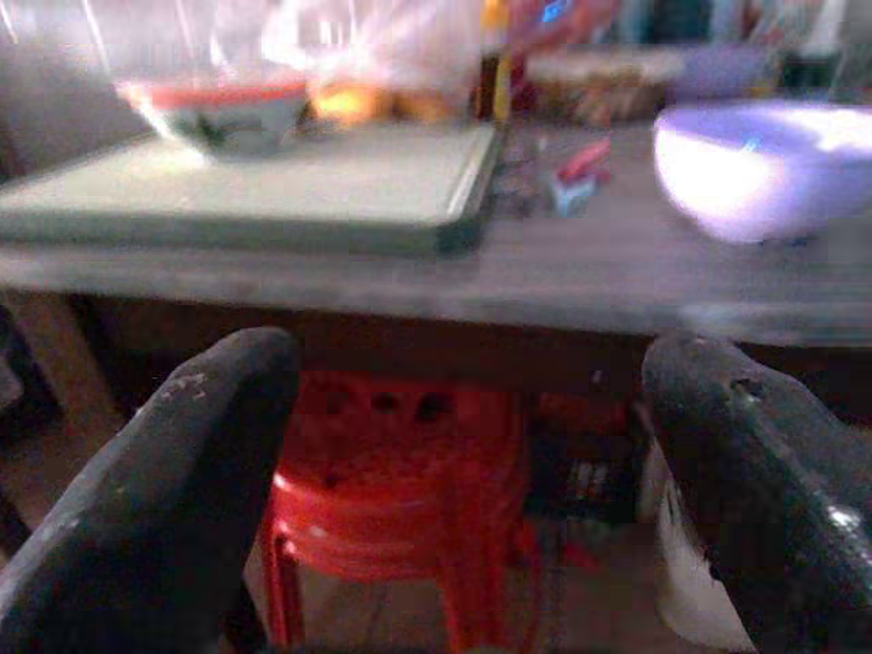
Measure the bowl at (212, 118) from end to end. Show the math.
Physical span ≈ 12.3 cm
Opposite edges: (148, 120), (300, 117)
Span in pixels = √((300 − 148)² + (120 − 117)²) = 152 px
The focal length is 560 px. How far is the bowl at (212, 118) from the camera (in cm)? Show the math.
Depth = focal length × physical span ÷ span in pixels = 560 × 12.3 ÷ 152 = 45.3 cm
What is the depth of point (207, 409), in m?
0.07
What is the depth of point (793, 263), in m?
0.32
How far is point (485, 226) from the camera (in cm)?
37.7
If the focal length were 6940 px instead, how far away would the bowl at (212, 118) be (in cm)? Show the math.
Depth = focal length × physical span ÷ span in pixels = 6940 × 12.3 ÷ 152 = 561.6 cm
